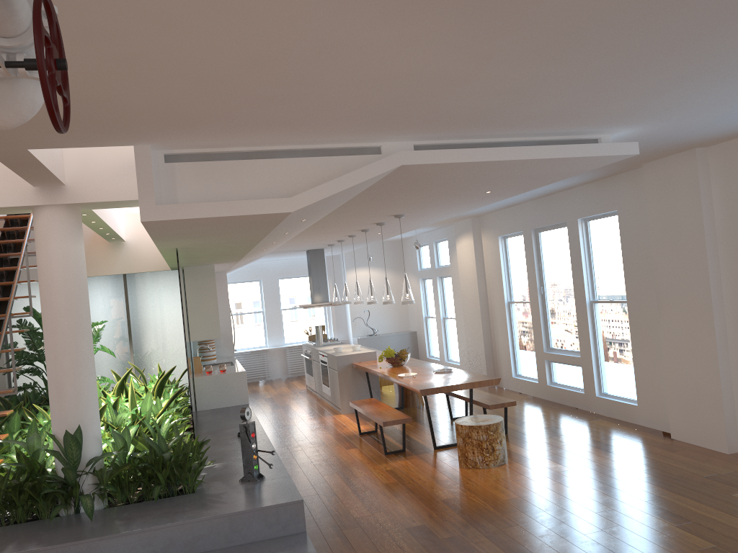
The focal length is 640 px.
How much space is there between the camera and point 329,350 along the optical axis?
33.1ft

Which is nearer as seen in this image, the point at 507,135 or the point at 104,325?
the point at 507,135

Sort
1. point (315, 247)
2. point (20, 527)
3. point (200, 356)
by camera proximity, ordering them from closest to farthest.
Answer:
point (20, 527) → point (200, 356) → point (315, 247)

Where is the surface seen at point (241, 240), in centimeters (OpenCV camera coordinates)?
(-109, -31, 548)

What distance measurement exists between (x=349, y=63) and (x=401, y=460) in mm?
4652

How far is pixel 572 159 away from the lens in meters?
4.53

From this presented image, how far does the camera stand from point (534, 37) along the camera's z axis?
2.58 meters

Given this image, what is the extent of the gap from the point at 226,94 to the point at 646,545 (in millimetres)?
3601

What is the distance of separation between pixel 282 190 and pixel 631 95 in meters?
2.13

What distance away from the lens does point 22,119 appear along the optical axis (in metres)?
1.46

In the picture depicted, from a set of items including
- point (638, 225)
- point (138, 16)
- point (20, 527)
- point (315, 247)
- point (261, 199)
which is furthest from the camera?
point (315, 247)

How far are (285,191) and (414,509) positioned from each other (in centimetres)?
269

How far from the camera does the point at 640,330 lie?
265 inches

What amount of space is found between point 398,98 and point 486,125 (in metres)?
0.98

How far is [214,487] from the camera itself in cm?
482

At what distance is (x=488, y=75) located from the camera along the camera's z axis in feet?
9.94

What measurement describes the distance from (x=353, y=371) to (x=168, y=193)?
18.7ft

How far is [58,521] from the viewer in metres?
4.39

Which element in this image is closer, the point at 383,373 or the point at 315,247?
the point at 383,373

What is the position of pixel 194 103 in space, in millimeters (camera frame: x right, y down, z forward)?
(-821, -815, 3004)

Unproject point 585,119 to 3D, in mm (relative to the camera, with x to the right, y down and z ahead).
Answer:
(1402, -1015, 4137)

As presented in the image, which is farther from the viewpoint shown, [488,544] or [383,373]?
[383,373]

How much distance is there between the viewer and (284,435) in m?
8.05
